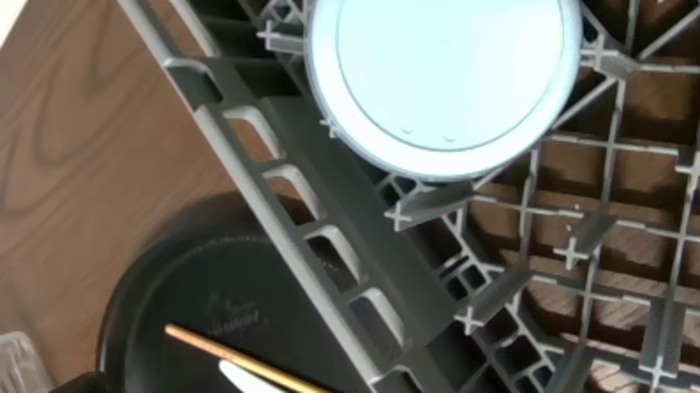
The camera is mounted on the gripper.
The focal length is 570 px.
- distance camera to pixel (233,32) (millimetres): 356
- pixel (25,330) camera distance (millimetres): 609
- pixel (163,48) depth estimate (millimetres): 301
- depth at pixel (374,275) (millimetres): 298
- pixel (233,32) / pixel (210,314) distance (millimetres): 217
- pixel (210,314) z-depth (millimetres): 453
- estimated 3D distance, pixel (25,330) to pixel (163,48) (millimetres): 439
